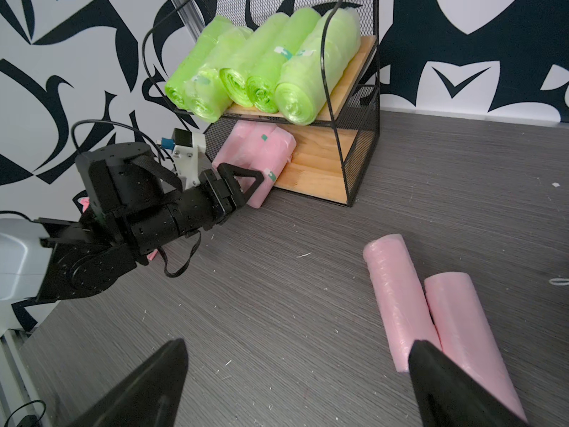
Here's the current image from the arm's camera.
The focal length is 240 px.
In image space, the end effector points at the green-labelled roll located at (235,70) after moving up.
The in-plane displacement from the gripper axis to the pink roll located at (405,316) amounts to 110mm right and 116mm down.
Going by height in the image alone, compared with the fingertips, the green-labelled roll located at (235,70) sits higher.
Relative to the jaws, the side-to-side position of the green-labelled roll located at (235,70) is 83mm left.
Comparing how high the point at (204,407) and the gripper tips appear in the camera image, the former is lower.
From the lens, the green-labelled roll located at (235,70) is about 288mm away.
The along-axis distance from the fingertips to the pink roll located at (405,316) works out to 122mm.
